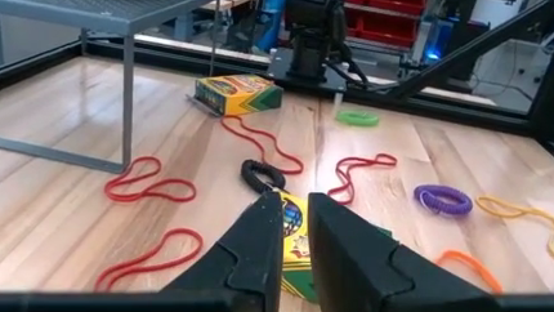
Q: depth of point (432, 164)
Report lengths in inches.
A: 19.9 inches.
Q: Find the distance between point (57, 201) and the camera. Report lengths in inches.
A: 12.7 inches.
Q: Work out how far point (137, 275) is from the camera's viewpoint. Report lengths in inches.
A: 10.6 inches.
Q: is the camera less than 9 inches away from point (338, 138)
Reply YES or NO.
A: NO.
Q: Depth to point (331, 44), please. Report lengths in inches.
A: 25.1 inches.
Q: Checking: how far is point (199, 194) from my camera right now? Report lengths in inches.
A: 14.4 inches.
